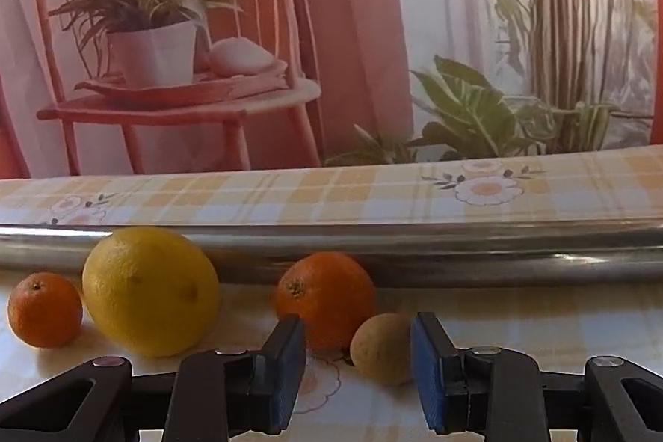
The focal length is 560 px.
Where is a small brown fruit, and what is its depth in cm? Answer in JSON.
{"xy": [380, 348], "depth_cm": 18.6}
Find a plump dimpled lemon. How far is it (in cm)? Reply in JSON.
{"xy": [151, 287], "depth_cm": 20.1}
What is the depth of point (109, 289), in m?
0.203
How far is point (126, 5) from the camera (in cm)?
66.1
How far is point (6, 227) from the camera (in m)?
0.294
